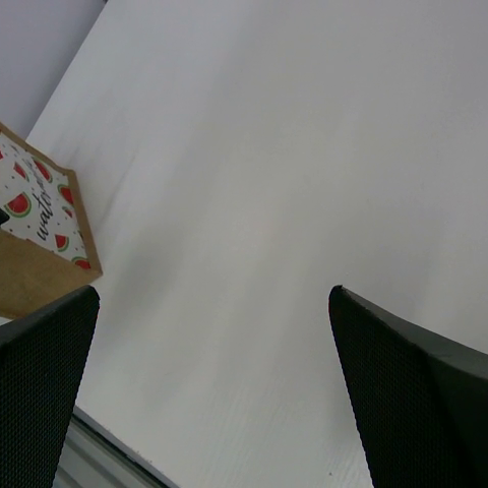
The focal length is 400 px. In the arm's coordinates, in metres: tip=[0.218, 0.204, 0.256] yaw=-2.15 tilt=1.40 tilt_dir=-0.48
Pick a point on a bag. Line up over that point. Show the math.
Bag: pixel (23, 264)
Going straight down, the gripper lands at: (354, 382)
Error right in the image: about -0.335 m
Error up in the image: about 0.144 m
Image right, in the arm's axes = (cos(yaw), sin(yaw)) = (cos(-2.15), sin(-2.15)) = (-0.547, -0.837)
Image up, in the arm's axes = (-sin(yaw), cos(yaw)) = (0.837, -0.547)
Move = error right * image right + error up * image up = -0.335 * (-0.547, -0.837) + 0.144 * (0.837, -0.547) = (0.304, 0.202) m
Target = tip + move = (0.218, 0.204) + (0.304, 0.202) = (0.522, 0.406) m
Distance to move = sqrt(0.304^2 + 0.202^2) = 0.365 m
Lined up already (within 0.02 m)? 0.365 >= 0.02, so no
